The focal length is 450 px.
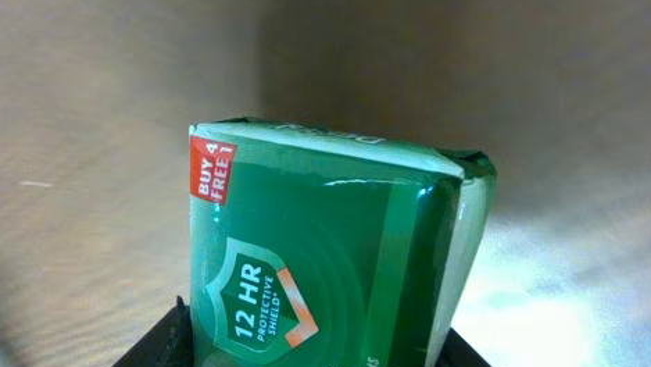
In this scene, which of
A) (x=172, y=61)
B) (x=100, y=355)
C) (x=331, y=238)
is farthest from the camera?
(x=100, y=355)

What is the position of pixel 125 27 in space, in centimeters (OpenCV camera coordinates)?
(-5.2, -4.1, 11.5)

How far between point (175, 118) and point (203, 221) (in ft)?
0.18

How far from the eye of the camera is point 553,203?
111mm

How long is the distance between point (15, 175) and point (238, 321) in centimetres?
10.7

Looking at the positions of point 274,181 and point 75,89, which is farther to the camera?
point 75,89

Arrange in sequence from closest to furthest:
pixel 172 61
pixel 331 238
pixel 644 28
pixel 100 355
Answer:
pixel 331 238, pixel 644 28, pixel 172 61, pixel 100 355

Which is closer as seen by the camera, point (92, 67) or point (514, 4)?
point (514, 4)

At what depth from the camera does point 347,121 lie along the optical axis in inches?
4.45

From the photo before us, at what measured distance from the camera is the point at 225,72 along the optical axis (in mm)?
114

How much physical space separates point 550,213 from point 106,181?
4.83 inches

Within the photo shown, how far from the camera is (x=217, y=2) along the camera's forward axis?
0.357 ft

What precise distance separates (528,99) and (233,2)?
73 mm

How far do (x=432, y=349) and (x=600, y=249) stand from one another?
0.07 m

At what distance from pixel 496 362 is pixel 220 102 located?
0.10 metres

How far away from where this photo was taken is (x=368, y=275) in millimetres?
67

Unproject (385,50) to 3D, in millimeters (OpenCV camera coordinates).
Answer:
(14, -31, 106)

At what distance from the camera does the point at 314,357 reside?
0.235ft

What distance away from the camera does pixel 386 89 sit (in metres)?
0.11

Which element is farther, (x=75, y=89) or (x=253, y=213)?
(x=75, y=89)

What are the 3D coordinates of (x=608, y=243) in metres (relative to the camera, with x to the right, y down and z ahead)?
(0.069, 0.015, 0.112)

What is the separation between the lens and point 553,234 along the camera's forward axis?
11.4cm

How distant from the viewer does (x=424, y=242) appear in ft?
0.21
